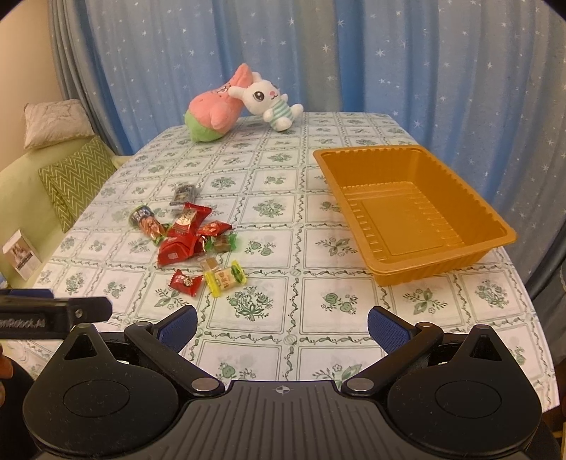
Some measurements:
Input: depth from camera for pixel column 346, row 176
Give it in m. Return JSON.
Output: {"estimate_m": 0.425}
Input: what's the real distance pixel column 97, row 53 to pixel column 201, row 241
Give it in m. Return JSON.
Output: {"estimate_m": 1.428}
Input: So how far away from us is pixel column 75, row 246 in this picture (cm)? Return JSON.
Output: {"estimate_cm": 39.0}
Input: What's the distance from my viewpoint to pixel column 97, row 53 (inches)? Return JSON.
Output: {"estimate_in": 33.9}
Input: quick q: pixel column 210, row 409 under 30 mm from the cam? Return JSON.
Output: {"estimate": false}
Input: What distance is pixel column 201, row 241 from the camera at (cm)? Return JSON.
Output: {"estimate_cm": 34.3}
